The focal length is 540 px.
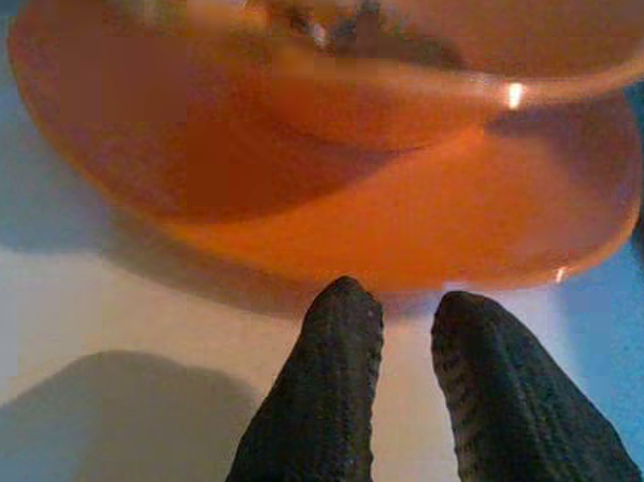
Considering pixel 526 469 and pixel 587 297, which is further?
pixel 587 297

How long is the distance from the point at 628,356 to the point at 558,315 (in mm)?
23

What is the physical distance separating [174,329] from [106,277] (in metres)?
0.026

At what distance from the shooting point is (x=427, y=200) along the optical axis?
16.8cm

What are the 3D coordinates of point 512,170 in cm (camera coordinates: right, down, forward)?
(6.5, -2.4, 18.0)

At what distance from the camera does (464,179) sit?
17.6 cm

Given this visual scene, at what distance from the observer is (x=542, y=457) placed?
5.7 centimetres

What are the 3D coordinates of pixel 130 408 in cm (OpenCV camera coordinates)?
(-4.5, 3.9, 12.6)

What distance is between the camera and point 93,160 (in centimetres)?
15.2

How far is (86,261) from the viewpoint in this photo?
15.3cm

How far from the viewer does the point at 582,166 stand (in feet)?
0.596

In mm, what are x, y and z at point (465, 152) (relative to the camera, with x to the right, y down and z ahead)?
(50, -31, 185)

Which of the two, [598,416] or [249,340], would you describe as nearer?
[598,416]

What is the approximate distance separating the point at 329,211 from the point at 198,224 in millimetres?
38

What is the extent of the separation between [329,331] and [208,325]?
7.0cm

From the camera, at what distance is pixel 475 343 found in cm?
7.8

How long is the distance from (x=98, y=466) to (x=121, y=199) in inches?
2.66

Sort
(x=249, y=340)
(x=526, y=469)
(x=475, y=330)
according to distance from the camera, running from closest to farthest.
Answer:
(x=526, y=469)
(x=475, y=330)
(x=249, y=340)

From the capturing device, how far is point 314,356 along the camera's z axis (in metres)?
0.073

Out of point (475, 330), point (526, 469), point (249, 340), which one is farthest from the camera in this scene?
point (249, 340)

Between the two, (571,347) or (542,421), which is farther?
(571,347)

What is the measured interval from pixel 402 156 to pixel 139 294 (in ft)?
0.308

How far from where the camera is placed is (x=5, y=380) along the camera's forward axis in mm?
130
